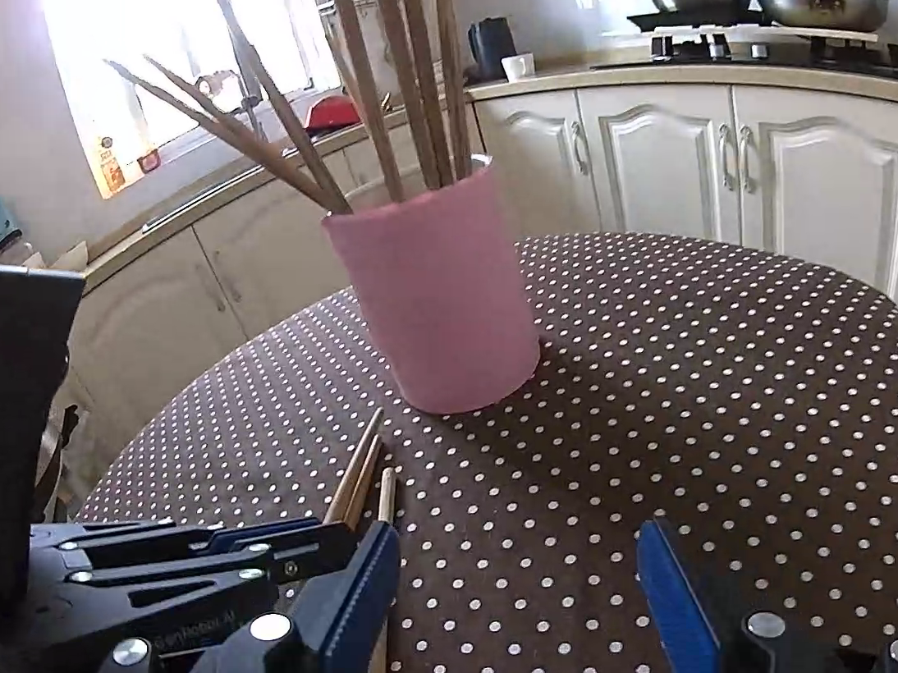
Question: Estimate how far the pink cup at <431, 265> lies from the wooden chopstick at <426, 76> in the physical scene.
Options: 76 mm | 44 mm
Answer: 76 mm

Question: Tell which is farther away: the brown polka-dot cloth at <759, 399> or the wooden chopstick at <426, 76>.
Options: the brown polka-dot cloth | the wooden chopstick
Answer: the brown polka-dot cloth

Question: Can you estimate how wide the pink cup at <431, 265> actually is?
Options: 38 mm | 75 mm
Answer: 75 mm

